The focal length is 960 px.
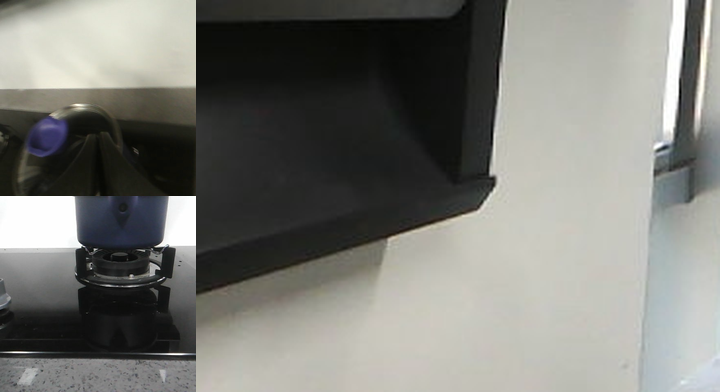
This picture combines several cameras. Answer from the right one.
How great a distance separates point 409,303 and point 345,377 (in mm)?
70

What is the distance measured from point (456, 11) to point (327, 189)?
0.398ft

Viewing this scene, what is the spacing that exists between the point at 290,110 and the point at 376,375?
0.218 meters

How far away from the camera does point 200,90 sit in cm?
42.8

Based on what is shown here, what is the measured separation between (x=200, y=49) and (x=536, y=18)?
1.045 ft

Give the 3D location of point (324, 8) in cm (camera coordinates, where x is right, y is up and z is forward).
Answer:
(-6.0, 8.4, 43.3)

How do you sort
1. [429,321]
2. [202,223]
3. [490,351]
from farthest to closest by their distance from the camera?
1. [490,351]
2. [429,321]
3. [202,223]

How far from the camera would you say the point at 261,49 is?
45.8cm

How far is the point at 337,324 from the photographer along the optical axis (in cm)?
57.8

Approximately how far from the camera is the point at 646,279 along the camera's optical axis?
3.032 feet

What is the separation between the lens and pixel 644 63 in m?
0.842

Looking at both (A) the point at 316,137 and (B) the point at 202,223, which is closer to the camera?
(B) the point at 202,223

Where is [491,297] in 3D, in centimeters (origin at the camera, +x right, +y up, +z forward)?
(2.5, -7.5, 71.2)

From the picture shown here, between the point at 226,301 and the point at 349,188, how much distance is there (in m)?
0.093

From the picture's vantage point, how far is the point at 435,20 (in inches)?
20.36

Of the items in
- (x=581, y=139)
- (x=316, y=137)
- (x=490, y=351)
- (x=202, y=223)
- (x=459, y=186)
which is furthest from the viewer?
(x=581, y=139)

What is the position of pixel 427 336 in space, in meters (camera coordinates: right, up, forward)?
(-0.021, -0.096, 0.655)

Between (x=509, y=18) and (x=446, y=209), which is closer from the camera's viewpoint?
(x=446, y=209)

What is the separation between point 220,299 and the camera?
50.1cm

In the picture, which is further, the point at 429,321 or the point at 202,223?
the point at 429,321

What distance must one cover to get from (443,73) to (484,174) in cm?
6.8

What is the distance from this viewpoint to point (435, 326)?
659 millimetres

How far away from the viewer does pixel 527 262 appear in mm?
743
